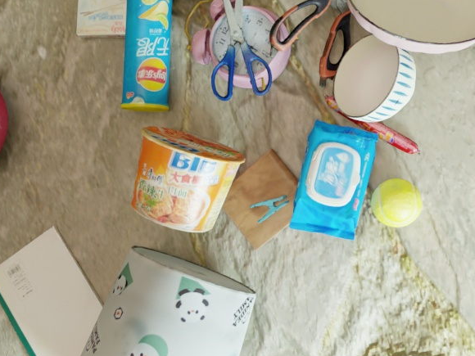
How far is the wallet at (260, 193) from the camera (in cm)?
107.6
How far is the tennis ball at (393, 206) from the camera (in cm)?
100.1
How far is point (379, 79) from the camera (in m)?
0.96
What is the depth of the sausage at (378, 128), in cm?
103.4
